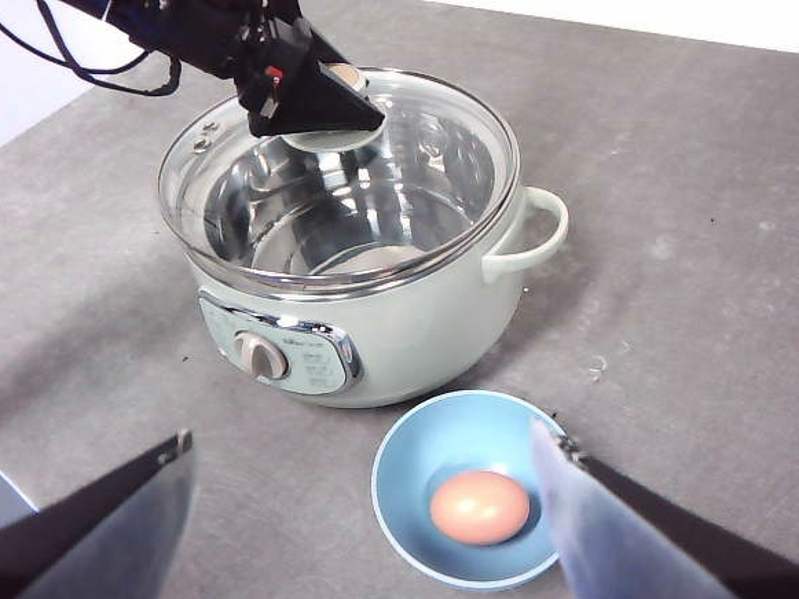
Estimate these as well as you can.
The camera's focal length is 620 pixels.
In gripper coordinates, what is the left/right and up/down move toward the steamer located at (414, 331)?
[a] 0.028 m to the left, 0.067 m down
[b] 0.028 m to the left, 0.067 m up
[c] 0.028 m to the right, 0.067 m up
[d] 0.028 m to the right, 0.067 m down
d
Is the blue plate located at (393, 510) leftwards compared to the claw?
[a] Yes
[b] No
b
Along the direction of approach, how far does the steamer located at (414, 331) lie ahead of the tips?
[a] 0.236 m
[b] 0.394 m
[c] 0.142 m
a
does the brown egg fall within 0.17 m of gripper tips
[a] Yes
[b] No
b
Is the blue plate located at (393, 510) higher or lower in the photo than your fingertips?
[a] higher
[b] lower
b
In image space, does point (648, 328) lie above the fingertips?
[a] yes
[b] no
a
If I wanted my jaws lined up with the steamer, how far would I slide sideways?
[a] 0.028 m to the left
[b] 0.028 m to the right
b
